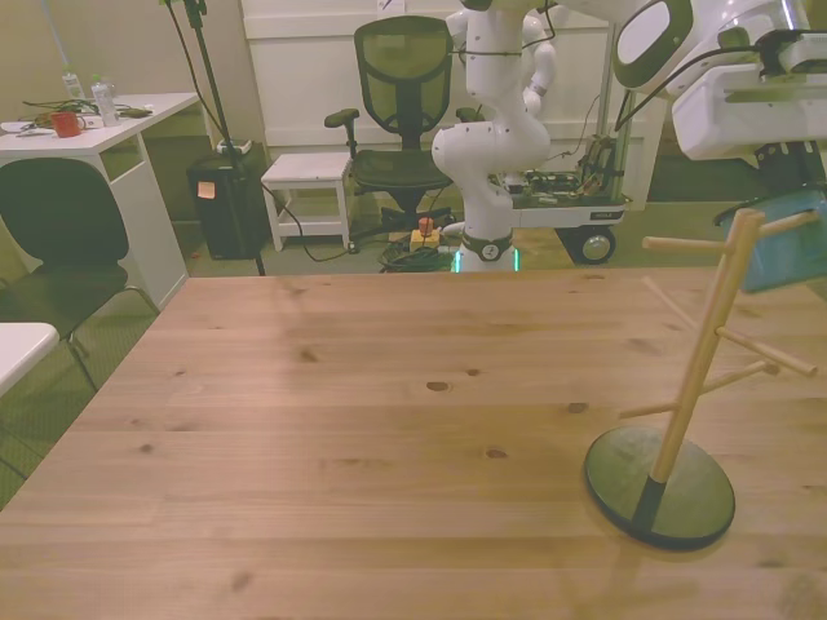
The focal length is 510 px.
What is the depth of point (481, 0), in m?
0.832
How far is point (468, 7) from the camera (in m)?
0.853
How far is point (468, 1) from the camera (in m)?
0.841
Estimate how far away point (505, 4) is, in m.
0.851
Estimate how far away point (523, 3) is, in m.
0.856
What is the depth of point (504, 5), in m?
0.854
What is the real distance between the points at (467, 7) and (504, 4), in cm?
6.3
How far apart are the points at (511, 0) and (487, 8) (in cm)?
3.9
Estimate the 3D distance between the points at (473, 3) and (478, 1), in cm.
0.9
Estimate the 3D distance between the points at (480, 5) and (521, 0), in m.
0.071
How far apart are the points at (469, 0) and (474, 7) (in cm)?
1.5
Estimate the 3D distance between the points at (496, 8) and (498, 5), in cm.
0.9
